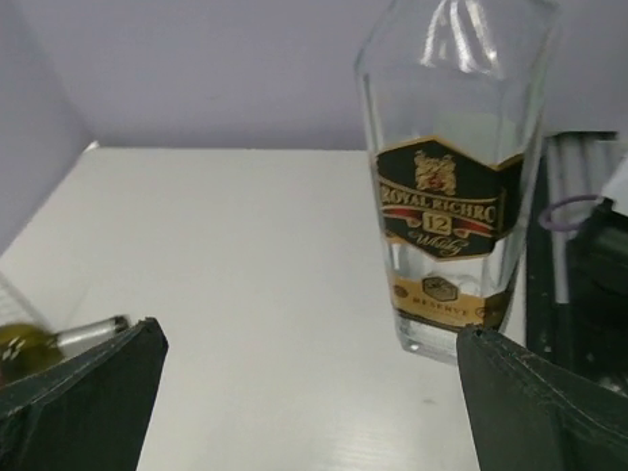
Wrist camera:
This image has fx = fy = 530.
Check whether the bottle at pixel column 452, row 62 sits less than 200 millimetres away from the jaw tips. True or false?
true
